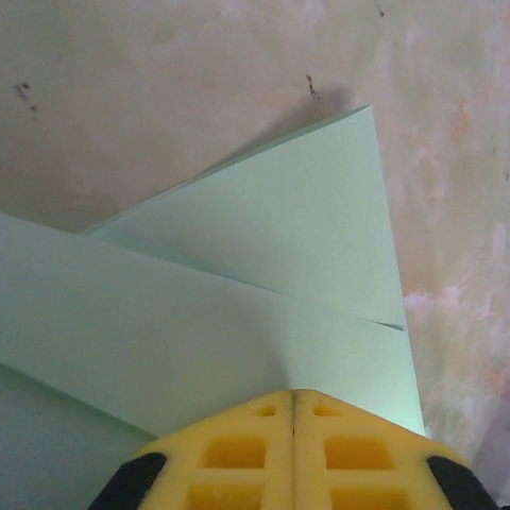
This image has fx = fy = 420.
The distance from the fingertips to the layered paper at [269, 267] is 1.2 inches.
